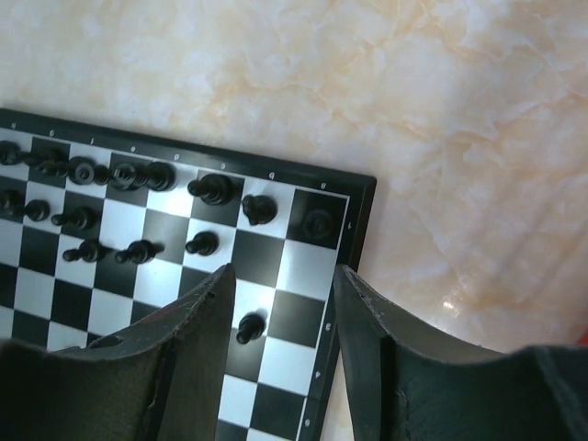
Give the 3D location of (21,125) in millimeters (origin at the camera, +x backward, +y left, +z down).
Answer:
(-249, 190, -69)

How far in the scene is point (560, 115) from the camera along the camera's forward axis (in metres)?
0.202

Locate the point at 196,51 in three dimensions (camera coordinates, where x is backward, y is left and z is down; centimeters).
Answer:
(-23.8, 6.5, -11.4)

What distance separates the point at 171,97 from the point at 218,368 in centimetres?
19.5

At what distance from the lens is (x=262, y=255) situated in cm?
22.4

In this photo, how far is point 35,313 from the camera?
25.9 cm

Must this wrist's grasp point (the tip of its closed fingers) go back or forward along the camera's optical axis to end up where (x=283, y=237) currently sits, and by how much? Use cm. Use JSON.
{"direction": "forward", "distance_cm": 7.1}

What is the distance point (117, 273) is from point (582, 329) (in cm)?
29.3

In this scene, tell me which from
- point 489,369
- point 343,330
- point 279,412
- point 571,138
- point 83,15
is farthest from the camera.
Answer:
point 83,15

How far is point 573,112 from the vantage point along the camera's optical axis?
200mm

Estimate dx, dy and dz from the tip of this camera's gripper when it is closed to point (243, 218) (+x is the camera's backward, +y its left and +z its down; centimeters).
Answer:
(-7.4, 2.7, -2.3)

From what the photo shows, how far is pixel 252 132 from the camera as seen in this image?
0.772 ft

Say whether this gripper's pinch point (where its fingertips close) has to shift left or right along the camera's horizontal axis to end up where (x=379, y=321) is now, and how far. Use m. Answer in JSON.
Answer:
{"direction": "right", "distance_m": 0.025}

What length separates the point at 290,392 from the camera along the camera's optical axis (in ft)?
0.748

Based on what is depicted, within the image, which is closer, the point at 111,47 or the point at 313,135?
the point at 313,135

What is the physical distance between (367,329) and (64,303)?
24.7 centimetres

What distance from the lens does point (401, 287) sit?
225mm

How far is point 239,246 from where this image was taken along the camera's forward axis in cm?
22.6

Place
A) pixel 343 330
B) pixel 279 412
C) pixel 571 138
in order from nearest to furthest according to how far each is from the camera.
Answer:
pixel 343 330, pixel 571 138, pixel 279 412

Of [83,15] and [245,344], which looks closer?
[245,344]

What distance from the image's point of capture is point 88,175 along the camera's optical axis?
7.95 inches

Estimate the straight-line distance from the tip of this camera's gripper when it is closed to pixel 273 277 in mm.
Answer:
76

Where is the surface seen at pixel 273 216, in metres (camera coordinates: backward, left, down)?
(-0.216, 0.012, -0.004)

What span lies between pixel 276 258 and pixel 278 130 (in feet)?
0.269

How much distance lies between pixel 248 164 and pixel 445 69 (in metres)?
0.130

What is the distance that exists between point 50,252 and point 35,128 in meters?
0.087

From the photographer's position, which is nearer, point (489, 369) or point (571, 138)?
point (489, 369)
